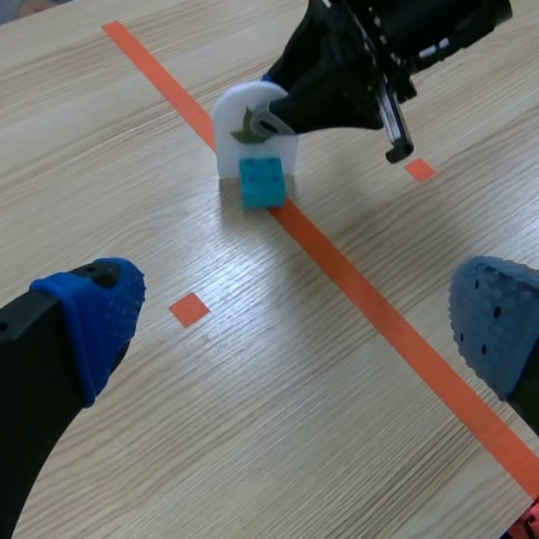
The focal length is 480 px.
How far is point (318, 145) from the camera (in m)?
0.399
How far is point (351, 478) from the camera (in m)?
0.263
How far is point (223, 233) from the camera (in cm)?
35.0
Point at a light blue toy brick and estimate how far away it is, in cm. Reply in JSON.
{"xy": [262, 180], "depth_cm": 34.6}
